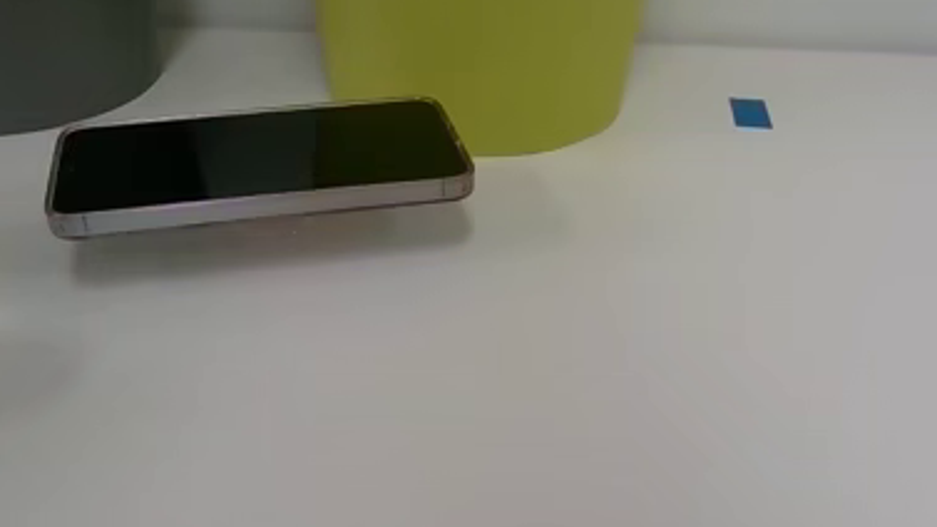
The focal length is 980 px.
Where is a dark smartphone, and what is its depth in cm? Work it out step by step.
Position in the image: (257, 165)
Edges: (47, 187), (460, 143)
Size in the image = sqrt((460 - 47)^2 + (187 - 143)^2) = 415 px
Real size: about 16.1 cm
Depth = focal length * real size / size in the image = 980 * 16.1 / 415 = 38.0 cm
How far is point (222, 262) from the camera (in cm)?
39.6
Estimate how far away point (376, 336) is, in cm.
35.5
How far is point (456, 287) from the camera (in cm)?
38.1
